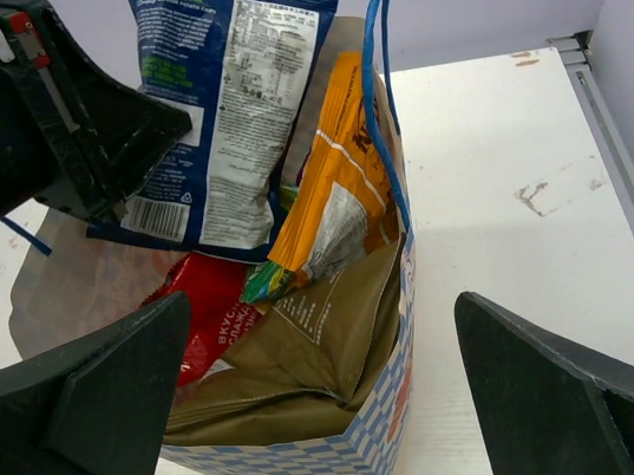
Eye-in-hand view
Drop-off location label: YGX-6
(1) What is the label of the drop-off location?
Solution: YGX-6
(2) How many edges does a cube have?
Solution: A cube has twelve edges.
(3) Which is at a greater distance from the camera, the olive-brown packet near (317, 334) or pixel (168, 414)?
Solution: the olive-brown packet near (317, 334)
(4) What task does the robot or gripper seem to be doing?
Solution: It seems to be moving a packet into or out of a paper bag.
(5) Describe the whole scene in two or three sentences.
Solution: A black gripper holds a dark blue packet at the opening of a paper bag with blue cord handles. Inside the bag are other packets in orange, red, green and olive-brown. The bag stands on a worn white surface.
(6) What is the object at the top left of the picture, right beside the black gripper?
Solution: It is a dark blue packet with printed labels and a barcode.
